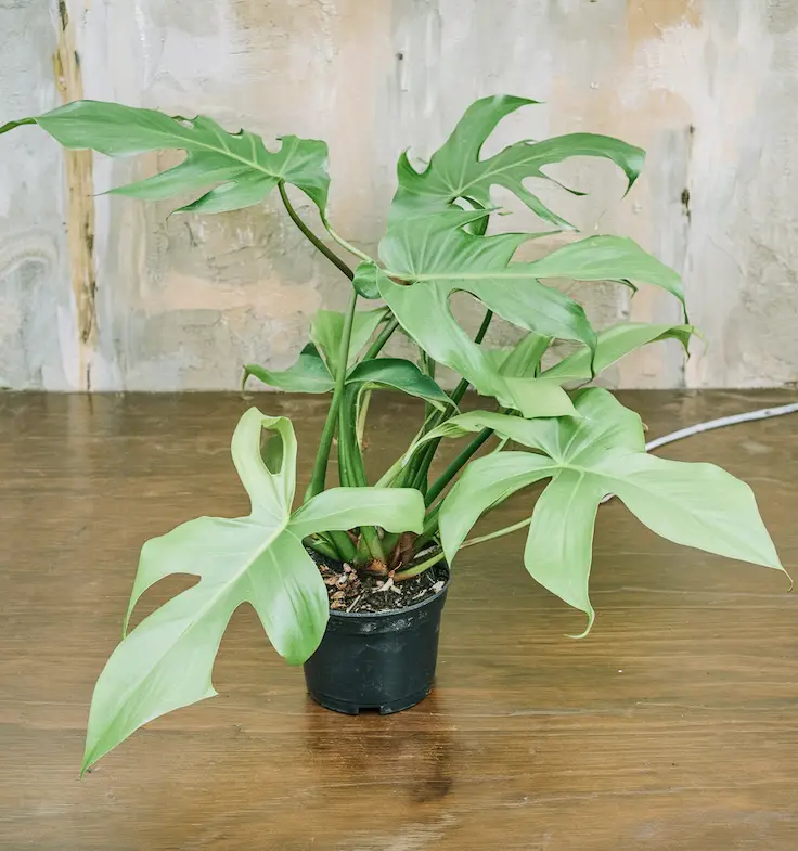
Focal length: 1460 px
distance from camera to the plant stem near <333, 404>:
1.29 m.
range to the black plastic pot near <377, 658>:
1.31 m.
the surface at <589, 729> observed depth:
1.33 m.
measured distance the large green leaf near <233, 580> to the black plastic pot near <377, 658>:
0.20 m.
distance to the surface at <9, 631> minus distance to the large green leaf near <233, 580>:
0.29 m.
